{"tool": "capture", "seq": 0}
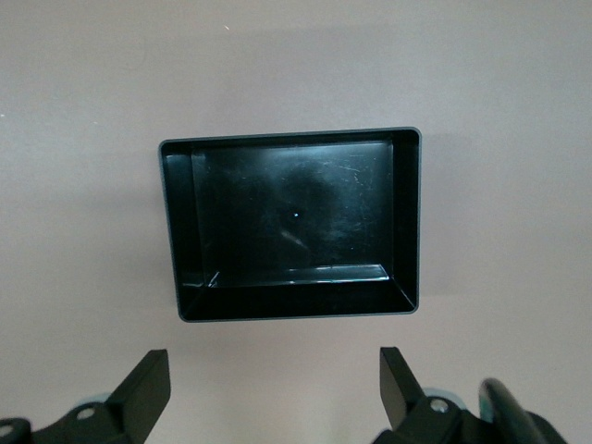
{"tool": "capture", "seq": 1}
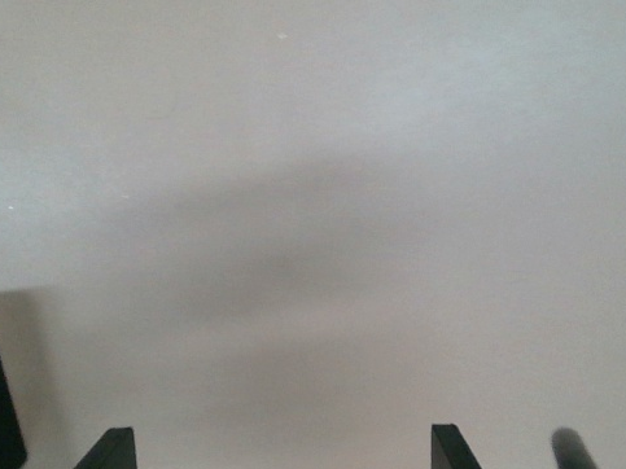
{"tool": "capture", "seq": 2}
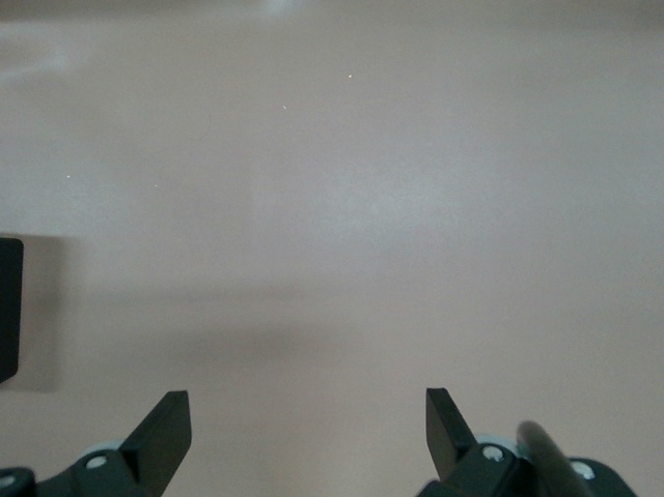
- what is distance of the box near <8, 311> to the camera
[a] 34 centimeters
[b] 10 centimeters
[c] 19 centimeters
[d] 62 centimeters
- d
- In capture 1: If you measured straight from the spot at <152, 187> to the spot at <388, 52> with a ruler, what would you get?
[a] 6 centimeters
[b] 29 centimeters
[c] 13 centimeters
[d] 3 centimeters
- b
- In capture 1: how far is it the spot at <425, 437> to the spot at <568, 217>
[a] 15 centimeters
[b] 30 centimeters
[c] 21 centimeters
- b
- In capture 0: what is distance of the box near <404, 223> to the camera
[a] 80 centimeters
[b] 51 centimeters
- b
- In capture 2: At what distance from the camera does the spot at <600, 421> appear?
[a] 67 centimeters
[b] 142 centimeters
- a
